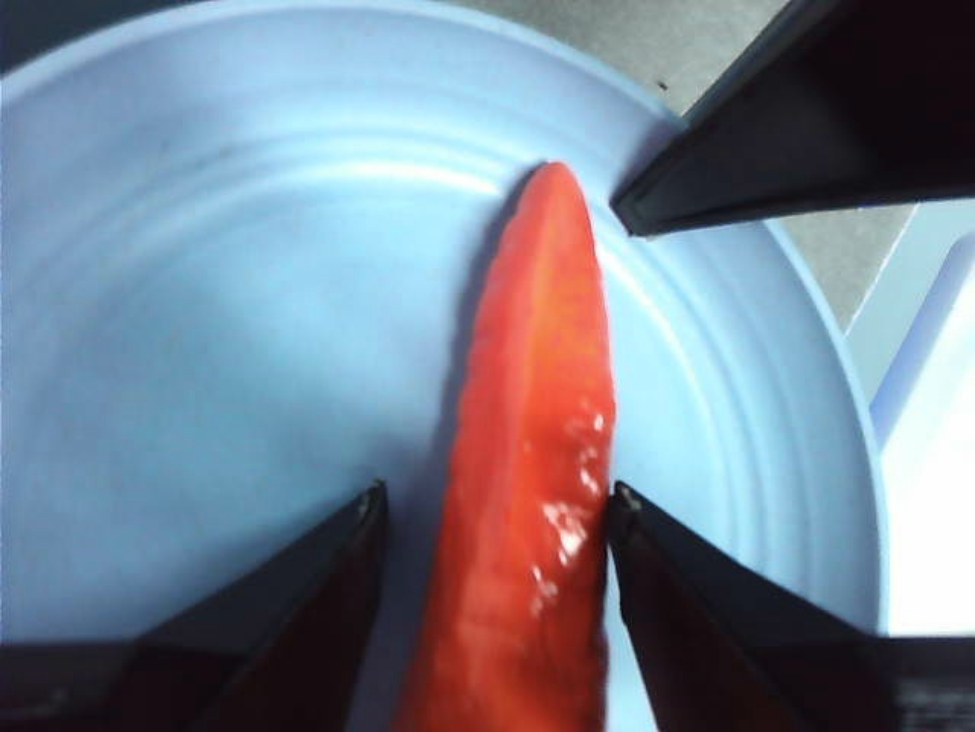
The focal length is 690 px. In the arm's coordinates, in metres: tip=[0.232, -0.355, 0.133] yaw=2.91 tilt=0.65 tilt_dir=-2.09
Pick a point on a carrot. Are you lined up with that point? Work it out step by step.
Carrot: pixel (526, 502)
Where the gripper would land, going straight down: (504, 533)
Error right in the picture: about 0.002 m
Error up in the picture: about 0.006 m
Picture right, in the arm's axes = (cos(yaw), sin(yaw)) = (cos(2.91), sin(2.91)) = (-0.973, 0.230)
Picture up, in the arm's axes = (-sin(yaw), cos(yaw)) = (-0.230, -0.973)
Move = error right * picture right + error up * picture up = 0.002 * (-0.973, 0.230) + 0.006 * (-0.230, -0.973) = (-0.003, -0.005) m
New position = tip + move = (0.232, -0.355) + (-0.003, -0.005) = (0.229, -0.360) m
Distance to move = sqrt((-0.003)^2 + (-0.005)^2) = 0.006 m
Lined up (within 0.02 m)? 0.006 < 0.02, so yes
